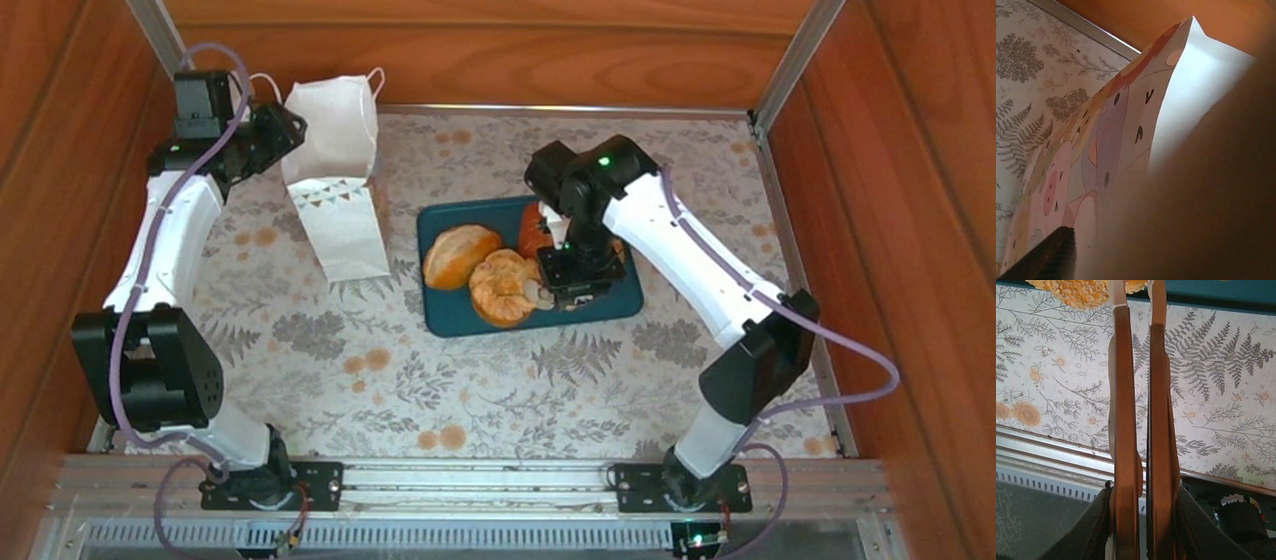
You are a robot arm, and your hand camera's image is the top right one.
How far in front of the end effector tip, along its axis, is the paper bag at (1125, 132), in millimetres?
About 37 mm along the axis.
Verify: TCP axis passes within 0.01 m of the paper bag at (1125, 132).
no
